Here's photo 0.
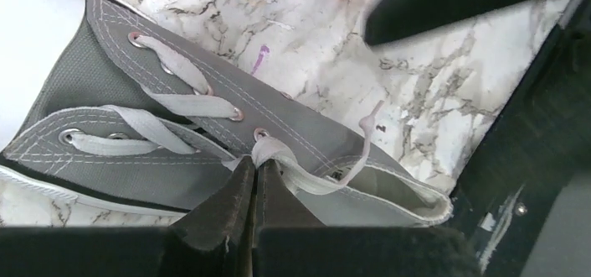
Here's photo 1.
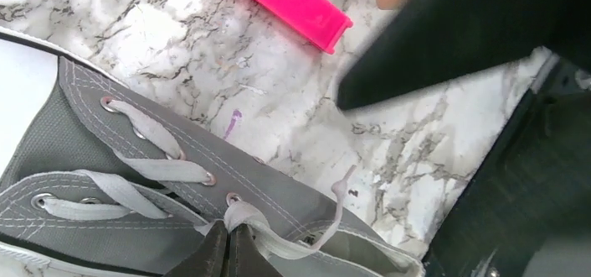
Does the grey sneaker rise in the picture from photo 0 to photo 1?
No
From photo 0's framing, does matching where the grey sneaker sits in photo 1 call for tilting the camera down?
No
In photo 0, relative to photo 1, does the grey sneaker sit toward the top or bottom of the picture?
Top
